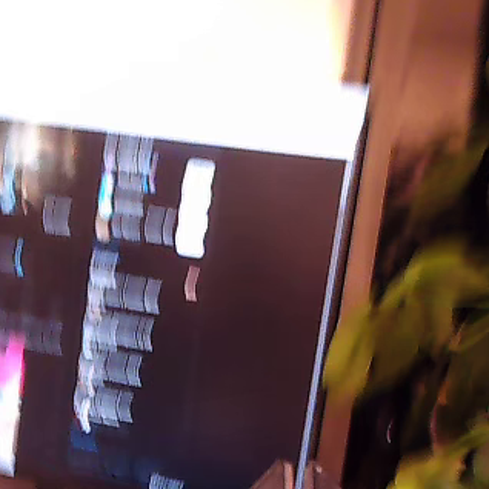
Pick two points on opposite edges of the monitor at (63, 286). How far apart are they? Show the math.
Physical size ≈ 32.8 cm
Edge pixels: (52, 488), (75, 74)
Size in pixels = sqrt((75 - 52)^2 + (488 - 74)^2) = 415 px
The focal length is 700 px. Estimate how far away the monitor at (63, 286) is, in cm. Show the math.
Distance from the camera = focal length * physical size / size in pixels = 700 * 32.8 / 415 = 55.3 cm
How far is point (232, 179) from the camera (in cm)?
51.2
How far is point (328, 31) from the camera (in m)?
0.572
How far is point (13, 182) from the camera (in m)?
0.554
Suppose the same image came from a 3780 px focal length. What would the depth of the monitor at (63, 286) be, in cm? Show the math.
Distance from the camera = focal length * physical size / size in pixels = 3780 * 32.8 / 415 = 298.8 cm
